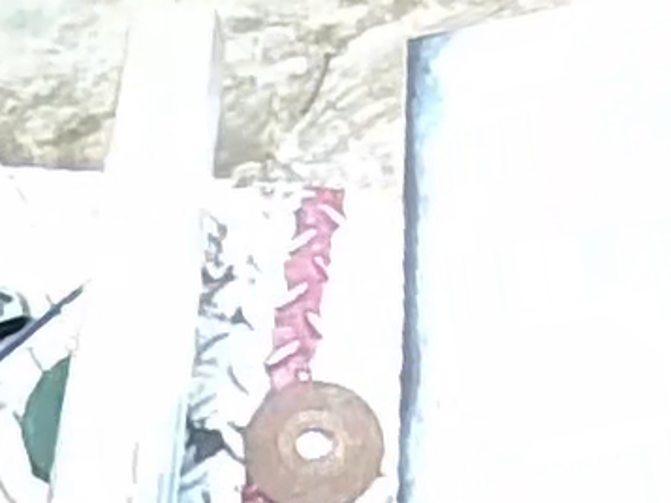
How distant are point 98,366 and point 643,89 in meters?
0.427

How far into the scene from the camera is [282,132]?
1.173 metres

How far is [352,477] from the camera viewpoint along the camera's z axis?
654 millimetres

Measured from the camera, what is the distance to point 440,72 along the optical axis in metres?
0.806

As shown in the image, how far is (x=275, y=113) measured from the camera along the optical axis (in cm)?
118.7

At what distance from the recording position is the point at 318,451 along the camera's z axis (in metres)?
0.664

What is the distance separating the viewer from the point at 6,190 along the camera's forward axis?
0.771 metres

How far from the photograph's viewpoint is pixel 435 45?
32.19 inches

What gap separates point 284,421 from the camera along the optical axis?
0.674 m

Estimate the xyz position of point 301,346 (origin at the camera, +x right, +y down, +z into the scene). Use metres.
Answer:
(-0.019, 0.052, 0.696)

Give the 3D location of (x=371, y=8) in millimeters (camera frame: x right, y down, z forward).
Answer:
(34, -237, 1250)

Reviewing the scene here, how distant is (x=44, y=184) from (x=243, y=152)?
1.299 ft

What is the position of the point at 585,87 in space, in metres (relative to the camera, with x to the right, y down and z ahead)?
(0.158, -0.104, 0.821)

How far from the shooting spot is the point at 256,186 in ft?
2.492
